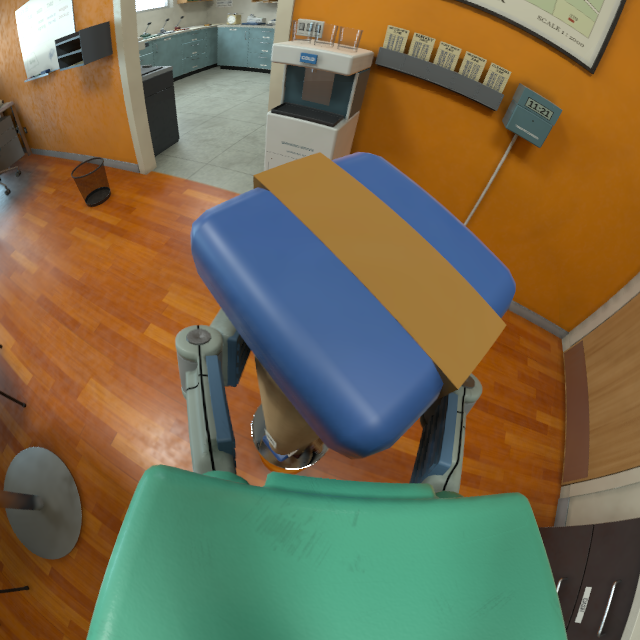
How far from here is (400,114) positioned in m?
1.088

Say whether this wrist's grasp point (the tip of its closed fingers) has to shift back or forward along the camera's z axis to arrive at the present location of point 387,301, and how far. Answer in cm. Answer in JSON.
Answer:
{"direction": "back", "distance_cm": 6.5}

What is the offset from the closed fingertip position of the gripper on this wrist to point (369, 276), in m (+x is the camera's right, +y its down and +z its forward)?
(0.006, -0.013, -0.063)

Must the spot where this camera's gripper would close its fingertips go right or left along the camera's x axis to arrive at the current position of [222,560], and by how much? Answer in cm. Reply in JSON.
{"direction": "left", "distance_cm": 1.7}

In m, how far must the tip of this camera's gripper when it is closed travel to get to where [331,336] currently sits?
0.071

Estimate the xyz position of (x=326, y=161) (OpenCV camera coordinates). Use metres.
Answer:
(0.002, -0.047, 0.081)

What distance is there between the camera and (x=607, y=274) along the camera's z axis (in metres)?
1.152

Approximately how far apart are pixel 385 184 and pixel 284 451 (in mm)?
415

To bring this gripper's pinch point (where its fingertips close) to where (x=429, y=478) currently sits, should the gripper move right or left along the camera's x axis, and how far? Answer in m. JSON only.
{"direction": "right", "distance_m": 0.023}

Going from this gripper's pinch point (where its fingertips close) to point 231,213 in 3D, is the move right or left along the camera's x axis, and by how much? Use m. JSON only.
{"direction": "left", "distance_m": 0.026}

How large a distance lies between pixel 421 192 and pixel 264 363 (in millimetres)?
66

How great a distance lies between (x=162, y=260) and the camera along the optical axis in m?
1.496

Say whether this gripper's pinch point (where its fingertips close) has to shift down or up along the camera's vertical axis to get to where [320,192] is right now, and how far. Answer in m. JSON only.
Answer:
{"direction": "up", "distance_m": 0.037}

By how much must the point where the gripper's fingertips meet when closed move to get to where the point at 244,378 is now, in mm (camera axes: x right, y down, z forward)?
(-323, 242, 1111)

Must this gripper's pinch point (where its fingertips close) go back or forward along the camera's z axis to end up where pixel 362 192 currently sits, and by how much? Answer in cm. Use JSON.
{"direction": "back", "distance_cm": 5.0}

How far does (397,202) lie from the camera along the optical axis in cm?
7.8

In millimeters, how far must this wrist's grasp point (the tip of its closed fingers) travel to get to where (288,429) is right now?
74

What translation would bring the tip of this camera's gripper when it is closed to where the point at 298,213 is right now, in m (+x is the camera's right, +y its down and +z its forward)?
(-0.010, -0.029, -0.058)

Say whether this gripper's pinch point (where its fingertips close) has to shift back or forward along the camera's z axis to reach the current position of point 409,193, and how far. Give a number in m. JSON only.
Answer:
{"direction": "back", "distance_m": 0.046}

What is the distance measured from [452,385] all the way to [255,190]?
0.219ft
